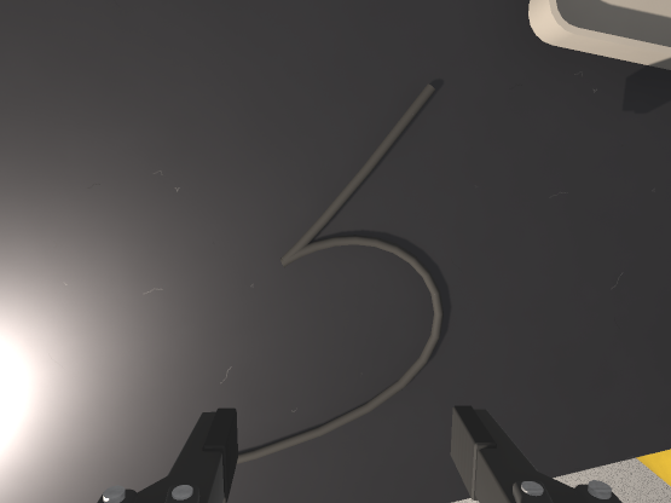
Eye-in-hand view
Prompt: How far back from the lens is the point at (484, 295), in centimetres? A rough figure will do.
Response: 31

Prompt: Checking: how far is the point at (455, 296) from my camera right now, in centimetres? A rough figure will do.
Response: 31

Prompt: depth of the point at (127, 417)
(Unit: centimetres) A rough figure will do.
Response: 31

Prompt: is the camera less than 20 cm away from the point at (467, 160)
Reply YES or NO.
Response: NO

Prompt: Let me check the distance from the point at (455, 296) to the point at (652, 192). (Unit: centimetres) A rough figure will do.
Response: 13

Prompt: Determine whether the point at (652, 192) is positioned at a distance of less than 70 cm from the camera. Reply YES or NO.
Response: YES

